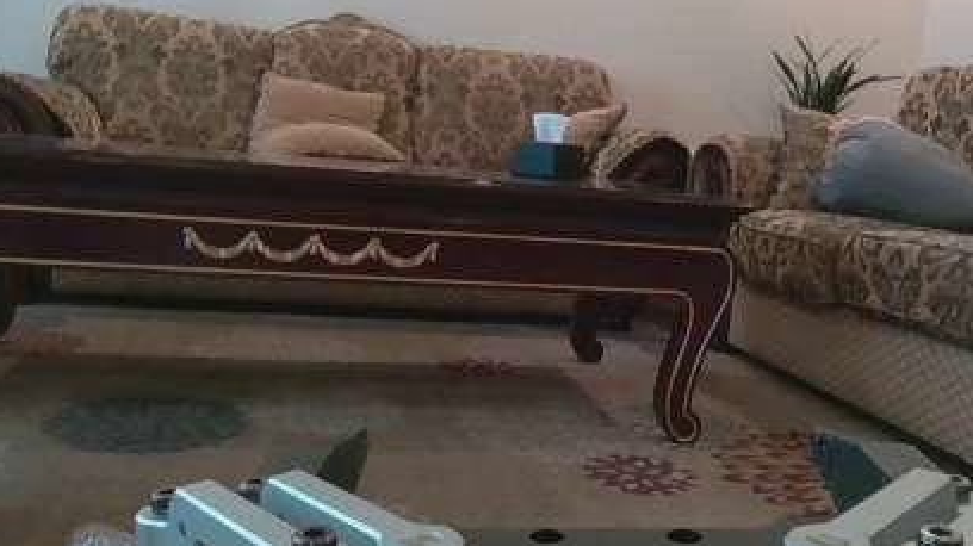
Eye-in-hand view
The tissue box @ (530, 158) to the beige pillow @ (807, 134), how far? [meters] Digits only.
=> 1.097
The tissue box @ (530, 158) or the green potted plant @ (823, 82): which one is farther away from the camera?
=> green potted plant
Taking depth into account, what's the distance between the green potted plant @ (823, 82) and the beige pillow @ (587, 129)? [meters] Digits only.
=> 1.495
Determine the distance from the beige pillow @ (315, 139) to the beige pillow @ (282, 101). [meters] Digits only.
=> 0.573
